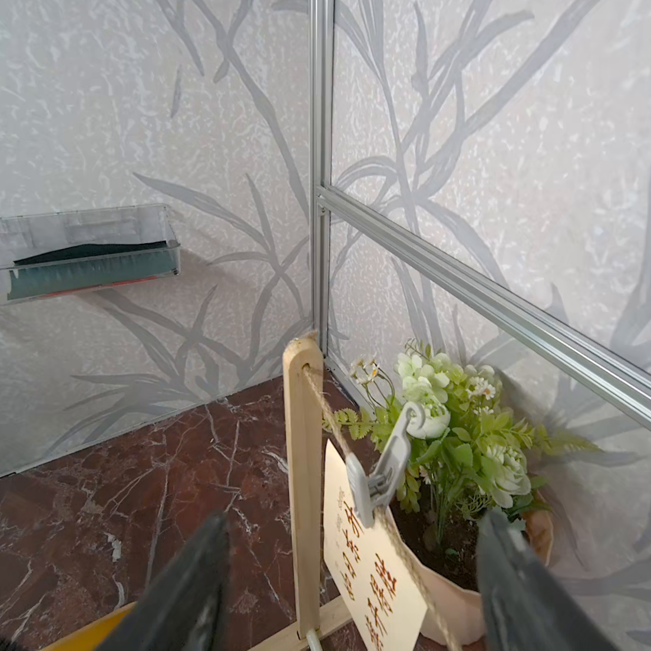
| TCP approach offset of the grey peg located at 381,470 | 95 mm. |
| the grey peg located at 381,470 lateral side vs the fingertips | Right. |
